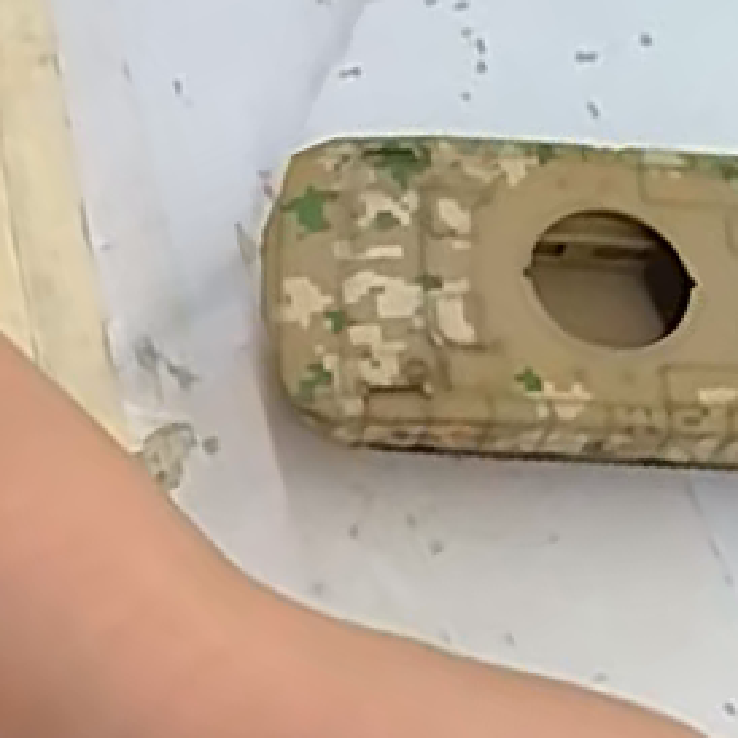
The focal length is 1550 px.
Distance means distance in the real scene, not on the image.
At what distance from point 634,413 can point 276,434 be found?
0.056 m

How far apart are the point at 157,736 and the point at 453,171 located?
0.126m

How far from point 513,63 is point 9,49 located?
9.4cm

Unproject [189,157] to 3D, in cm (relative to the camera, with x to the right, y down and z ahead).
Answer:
(-3.2, -3.7, 27.1)

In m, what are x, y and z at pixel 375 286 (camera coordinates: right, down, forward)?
(0.001, -0.013, 0.238)

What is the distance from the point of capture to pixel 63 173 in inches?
10.42

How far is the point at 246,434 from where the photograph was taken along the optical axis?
249 mm

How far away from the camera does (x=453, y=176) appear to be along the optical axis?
24.8 centimetres

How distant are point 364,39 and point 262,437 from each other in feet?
0.278

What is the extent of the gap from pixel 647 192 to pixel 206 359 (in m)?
0.076

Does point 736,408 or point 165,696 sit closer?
point 165,696

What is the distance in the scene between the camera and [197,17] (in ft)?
0.934

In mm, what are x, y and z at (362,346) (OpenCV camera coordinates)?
(-1, -4, 234)

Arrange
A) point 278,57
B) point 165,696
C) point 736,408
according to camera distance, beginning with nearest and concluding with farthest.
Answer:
1. point 165,696
2. point 736,408
3. point 278,57

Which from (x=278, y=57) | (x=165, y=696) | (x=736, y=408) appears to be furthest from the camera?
(x=278, y=57)

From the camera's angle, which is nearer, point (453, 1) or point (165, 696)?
point (165, 696)

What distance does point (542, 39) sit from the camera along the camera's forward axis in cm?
29.4

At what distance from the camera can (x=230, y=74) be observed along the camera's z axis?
0.281m

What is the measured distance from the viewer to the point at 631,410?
23.3cm

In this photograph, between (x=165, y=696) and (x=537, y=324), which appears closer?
(x=165, y=696)

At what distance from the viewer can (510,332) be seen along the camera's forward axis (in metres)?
0.236

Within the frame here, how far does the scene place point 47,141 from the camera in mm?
268
